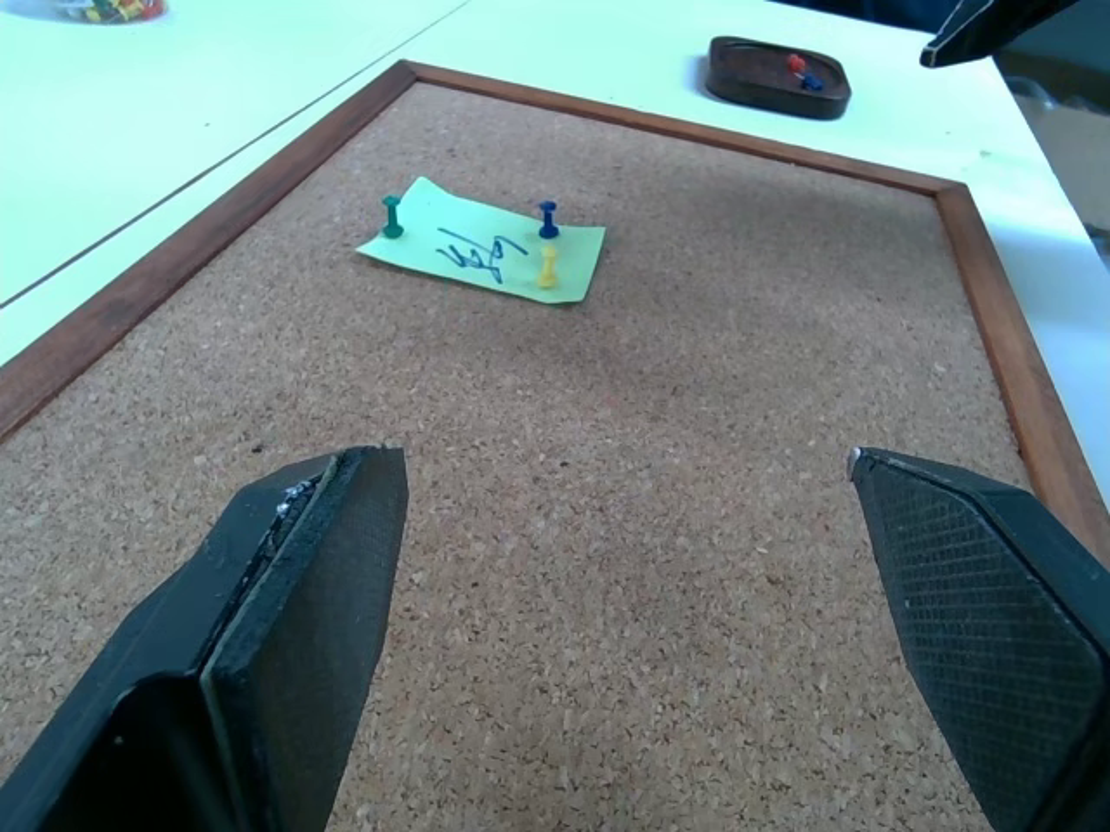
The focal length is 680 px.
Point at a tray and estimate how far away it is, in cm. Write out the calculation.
Position in the image: (779, 78)
Endpoints: (709, 65), (850, 93)
Size in the image = sqrt((850 - 709)**2 + (93 - 65)**2) = 144 px
Actual size ~ 8.9 cm
Depth = focal length * actual size / size in the image = 680 * 8.9 / 144 = 42.0 cm
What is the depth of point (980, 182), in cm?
37.2
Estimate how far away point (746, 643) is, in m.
0.151
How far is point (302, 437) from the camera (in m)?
0.177
